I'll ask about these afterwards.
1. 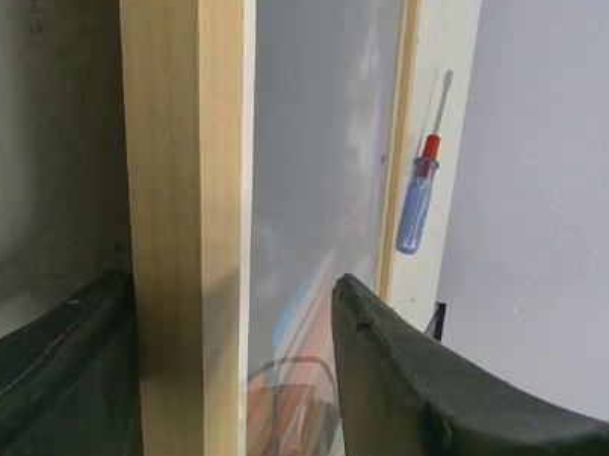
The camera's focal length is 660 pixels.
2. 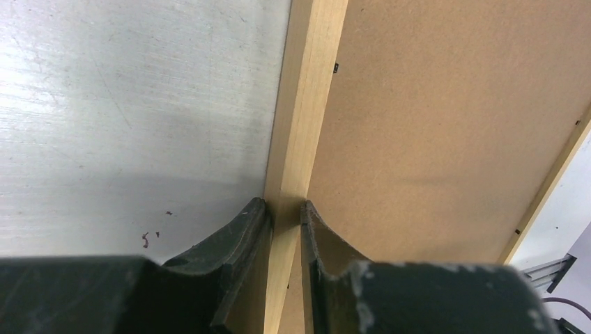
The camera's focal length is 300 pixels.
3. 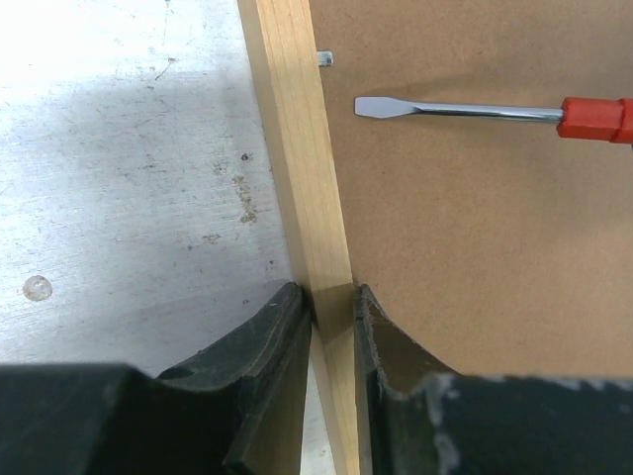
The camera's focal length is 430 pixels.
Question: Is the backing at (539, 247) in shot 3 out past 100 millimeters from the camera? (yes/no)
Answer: yes

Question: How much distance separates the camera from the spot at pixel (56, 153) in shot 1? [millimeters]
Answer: 153 millimeters

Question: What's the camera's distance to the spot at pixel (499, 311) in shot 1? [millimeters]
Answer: 888 millimeters

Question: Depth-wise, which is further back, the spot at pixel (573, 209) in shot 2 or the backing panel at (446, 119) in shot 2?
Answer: the spot at pixel (573, 209) in shot 2

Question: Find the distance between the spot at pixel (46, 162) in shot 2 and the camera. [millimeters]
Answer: 101 millimeters

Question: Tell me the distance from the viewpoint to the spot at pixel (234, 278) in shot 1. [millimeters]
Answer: 133 millimeters

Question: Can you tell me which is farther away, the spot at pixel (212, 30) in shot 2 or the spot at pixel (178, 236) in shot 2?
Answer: the spot at pixel (178, 236) in shot 2

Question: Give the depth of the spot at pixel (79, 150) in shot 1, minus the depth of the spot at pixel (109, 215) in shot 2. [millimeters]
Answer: 40 millimeters

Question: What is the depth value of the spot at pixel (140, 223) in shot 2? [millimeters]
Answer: 128 millimeters

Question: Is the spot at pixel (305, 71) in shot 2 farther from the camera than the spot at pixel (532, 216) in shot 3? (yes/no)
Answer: no

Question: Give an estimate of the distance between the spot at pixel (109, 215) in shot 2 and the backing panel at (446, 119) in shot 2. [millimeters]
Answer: 188 millimeters

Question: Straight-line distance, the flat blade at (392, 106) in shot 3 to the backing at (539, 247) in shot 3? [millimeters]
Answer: 106 millimeters

